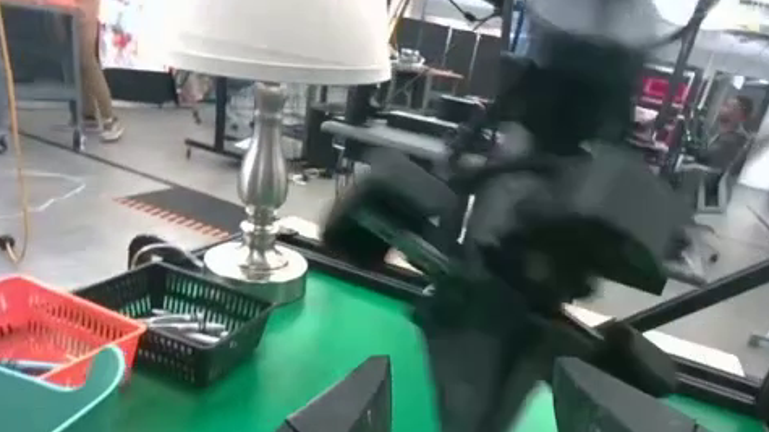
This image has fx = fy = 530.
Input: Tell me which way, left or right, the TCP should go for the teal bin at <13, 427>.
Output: left
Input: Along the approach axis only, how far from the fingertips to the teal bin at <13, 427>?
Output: 188 mm
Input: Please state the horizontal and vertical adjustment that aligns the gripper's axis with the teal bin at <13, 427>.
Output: left by 280 mm, down by 145 mm
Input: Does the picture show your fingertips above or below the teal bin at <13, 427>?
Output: above
